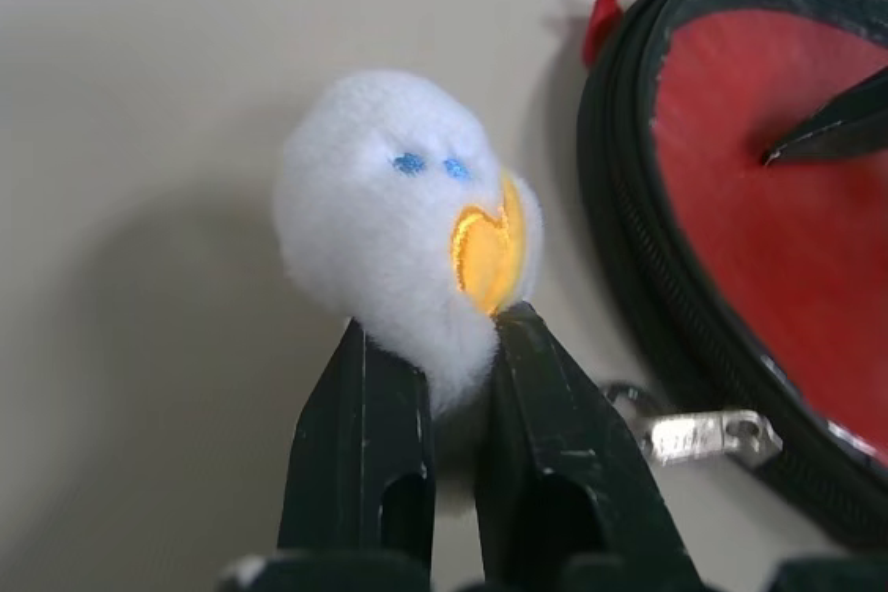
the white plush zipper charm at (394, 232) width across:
3.8 cm
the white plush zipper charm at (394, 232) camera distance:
7.5 cm
